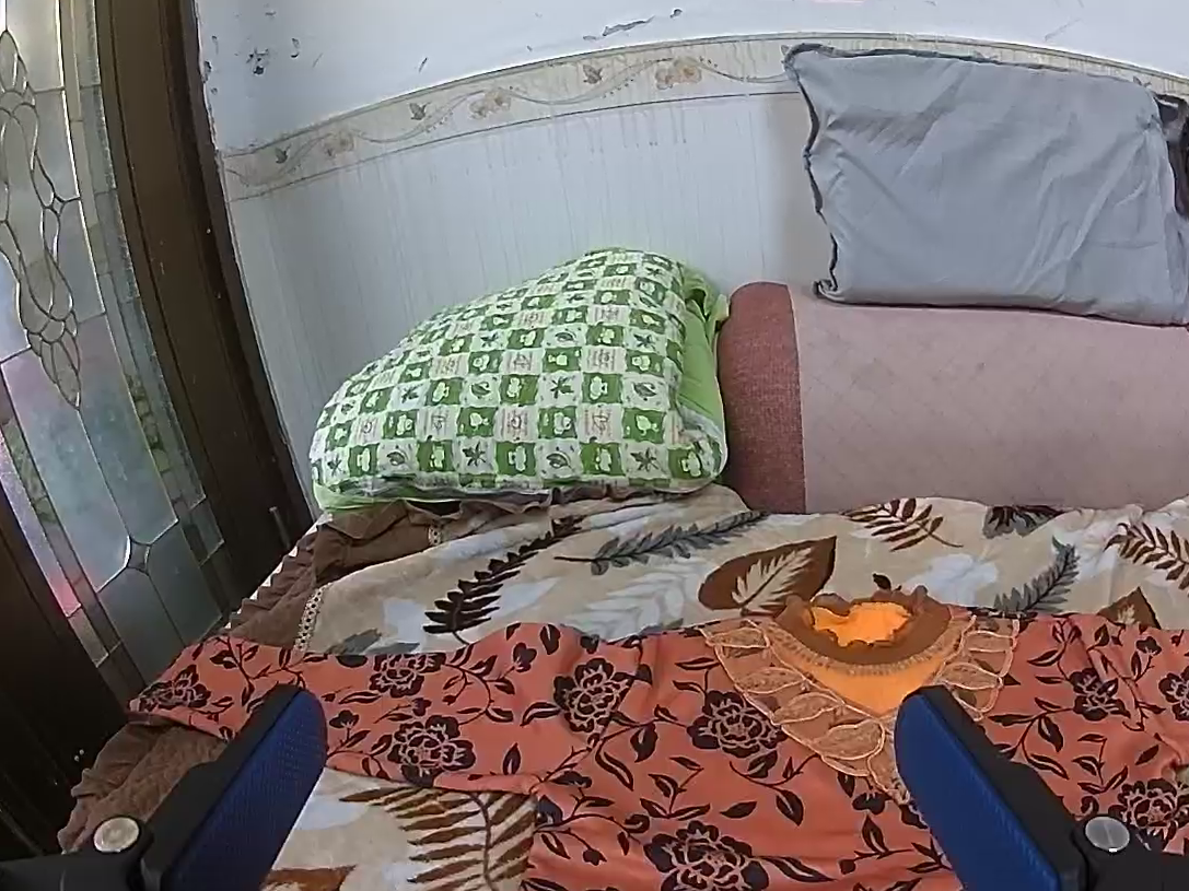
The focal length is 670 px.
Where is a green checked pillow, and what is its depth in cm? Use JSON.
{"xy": [582, 374], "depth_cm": 74.1}
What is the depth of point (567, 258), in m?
1.017
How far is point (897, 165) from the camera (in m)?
0.739
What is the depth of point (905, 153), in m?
0.731
